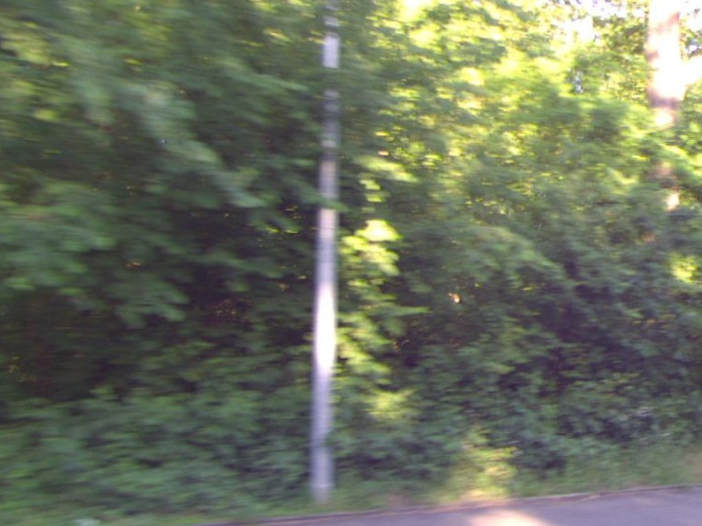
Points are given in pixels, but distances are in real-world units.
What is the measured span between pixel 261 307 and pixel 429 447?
218 cm

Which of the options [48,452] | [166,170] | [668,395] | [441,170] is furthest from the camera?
[668,395]

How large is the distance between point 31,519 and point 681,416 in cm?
849

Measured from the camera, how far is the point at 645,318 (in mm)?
12314

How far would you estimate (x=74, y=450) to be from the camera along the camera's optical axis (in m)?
8.86

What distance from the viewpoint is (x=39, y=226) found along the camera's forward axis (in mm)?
8651

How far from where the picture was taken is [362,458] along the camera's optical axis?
10264 mm

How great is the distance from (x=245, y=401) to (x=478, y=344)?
2.93 m

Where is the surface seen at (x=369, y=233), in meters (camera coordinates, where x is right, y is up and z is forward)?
(0.21, 0.28, 10.01)

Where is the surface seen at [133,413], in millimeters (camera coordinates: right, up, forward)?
(-1915, -1319, 9306)

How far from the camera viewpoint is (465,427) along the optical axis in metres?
11.3

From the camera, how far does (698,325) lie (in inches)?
483

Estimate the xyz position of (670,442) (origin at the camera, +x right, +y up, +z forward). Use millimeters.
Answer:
(4327, -2321, 12800)

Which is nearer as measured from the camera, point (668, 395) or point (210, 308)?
point (210, 308)

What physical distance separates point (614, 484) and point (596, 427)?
4.20 ft

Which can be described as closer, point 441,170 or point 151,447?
point 151,447

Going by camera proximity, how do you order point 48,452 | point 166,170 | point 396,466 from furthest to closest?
point 396,466 → point 48,452 → point 166,170

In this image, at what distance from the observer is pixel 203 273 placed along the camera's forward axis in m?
10.5

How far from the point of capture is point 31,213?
909 centimetres

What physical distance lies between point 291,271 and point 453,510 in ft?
9.75

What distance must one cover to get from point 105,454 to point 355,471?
2311 mm

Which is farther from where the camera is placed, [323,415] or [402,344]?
[402,344]

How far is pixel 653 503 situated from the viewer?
9829mm
